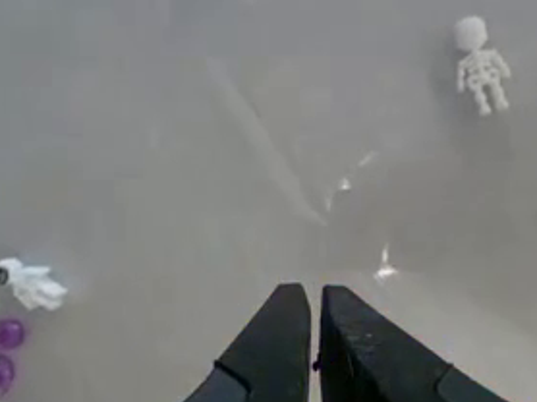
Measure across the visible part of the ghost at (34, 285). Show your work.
True size ~ 3.5 cm
Edge pixels: (2, 259), (60, 306)
Size in the image = sqrt((60 - 2)**2 + (306 - 259)**2) = 75 px
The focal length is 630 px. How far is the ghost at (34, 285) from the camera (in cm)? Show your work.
Depth = focal length * true size / size in the image = 630 * 3.5 / 75 = 29.4 cm
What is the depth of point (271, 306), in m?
0.10
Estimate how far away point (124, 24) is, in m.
0.27
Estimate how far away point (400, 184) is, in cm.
23.8
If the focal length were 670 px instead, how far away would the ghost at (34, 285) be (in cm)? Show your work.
Depth = focal length * true size / size in the image = 670 * 3.5 / 75 = 31.3 cm
